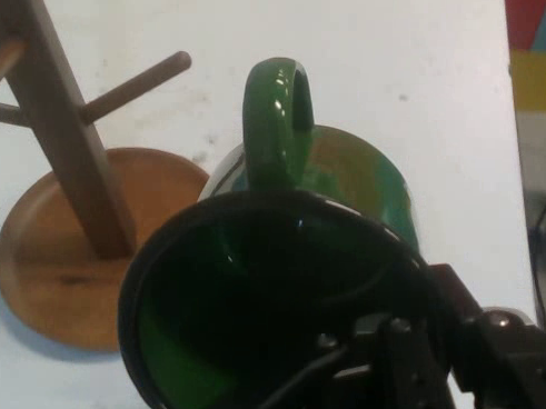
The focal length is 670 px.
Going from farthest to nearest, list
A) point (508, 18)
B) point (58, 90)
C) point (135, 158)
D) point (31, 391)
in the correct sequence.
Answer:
point (508, 18)
point (135, 158)
point (31, 391)
point (58, 90)

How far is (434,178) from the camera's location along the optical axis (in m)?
0.482

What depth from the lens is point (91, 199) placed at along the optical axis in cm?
37.4

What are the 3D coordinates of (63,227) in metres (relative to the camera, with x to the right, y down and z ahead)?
(-0.136, 0.015, 0.448)

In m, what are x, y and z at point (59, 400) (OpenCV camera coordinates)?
(-0.124, 0.114, 0.404)

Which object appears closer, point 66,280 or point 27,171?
point 66,280

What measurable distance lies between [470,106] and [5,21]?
357 mm

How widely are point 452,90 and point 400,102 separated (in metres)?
0.044

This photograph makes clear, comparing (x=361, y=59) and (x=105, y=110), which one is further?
(x=361, y=59)

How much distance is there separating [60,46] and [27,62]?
2.0 cm

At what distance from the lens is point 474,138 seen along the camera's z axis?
502 mm

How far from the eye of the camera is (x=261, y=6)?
590 mm

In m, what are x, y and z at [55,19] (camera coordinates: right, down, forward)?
(-0.185, -0.159, 0.585)

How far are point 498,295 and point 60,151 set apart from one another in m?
0.279

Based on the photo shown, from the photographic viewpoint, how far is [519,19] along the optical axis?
100.2 cm

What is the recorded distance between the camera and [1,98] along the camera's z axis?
53.5 cm

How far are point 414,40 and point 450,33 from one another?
33 millimetres

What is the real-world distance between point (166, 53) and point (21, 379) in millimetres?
279

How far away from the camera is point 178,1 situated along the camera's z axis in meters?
0.595

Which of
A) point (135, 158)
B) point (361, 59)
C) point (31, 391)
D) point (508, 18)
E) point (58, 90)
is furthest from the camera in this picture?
point (508, 18)

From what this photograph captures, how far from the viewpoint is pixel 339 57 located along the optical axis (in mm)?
552

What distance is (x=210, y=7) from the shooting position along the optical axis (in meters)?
0.590

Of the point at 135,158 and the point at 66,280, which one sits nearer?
the point at 66,280
